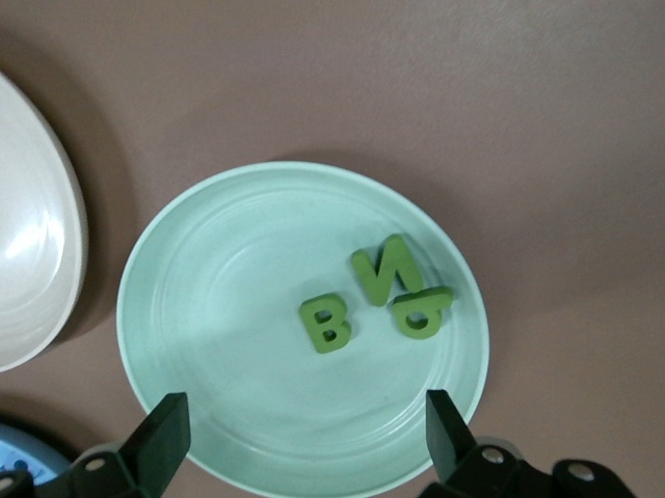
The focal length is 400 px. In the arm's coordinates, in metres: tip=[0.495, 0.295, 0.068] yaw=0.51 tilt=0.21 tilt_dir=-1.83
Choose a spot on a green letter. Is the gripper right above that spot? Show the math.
Green letter: at (324, 311)
Where the gripper would land: (329, 330)
Gap right in the picture ≈ -0.003 m
Gap up in the picture ≈ 0.009 m
Picture right, in the arm's axes = (cos(yaw), sin(yaw)) = (cos(0.51), sin(0.51)) = (0.873, 0.488)
Picture up, in the arm's axes = (-sin(yaw), cos(yaw)) = (-0.488, 0.873)
Move = gap right × picture right + gap up × picture up = -0.003 × (0.873, 0.488) + 0.009 × (-0.488, 0.873) = (-0.007, 0.006) m
Target = tip + move = (0.495, 0.295) + (-0.007, 0.006) = (0.488, 0.301) m
Length of the move = √((-0.007)² + 0.006²) = 0.009 m
Lined up (within 0.02 m)? 0.009 < 0.02, so yes
